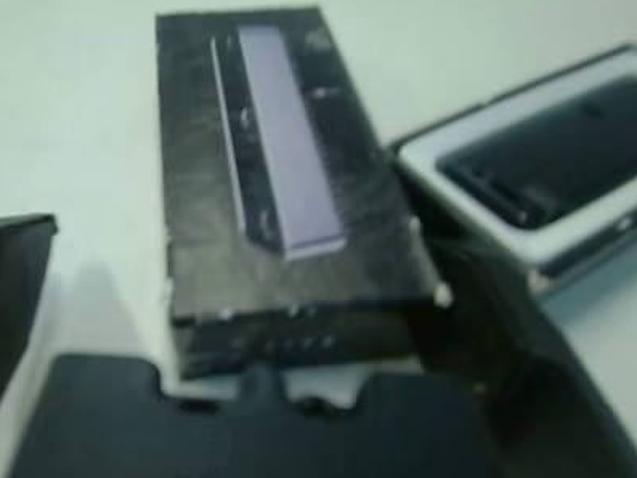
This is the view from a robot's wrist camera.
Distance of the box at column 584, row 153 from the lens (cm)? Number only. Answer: 11.2
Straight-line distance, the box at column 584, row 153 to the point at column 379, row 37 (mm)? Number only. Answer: 74
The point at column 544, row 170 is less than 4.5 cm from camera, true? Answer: no
